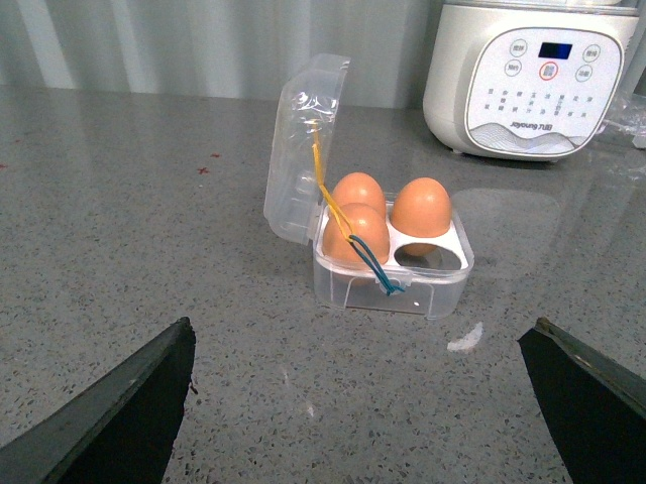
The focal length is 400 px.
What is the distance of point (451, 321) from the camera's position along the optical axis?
0.819ft

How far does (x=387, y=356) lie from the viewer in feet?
0.73

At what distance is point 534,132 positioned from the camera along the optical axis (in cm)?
44.5

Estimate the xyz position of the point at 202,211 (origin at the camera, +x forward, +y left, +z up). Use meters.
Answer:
(0.352, 0.105, 0.032)

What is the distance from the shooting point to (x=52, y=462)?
5.8cm

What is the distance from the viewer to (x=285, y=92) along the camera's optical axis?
7.77 inches

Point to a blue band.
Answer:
(355, 243)

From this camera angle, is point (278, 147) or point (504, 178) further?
point (504, 178)

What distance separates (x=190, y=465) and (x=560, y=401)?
145 mm

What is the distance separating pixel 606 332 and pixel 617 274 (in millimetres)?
78

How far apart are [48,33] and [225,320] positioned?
2.385 ft

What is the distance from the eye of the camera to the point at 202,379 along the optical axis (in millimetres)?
203

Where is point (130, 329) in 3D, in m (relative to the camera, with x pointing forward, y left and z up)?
(0.229, 0.110, -0.046)

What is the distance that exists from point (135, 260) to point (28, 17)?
2.153ft

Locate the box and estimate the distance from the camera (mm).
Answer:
(404,292), 239 mm

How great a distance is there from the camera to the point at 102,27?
0.67 meters

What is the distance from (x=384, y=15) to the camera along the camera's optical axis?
0.64 m

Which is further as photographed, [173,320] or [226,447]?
[173,320]

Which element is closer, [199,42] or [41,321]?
[41,321]
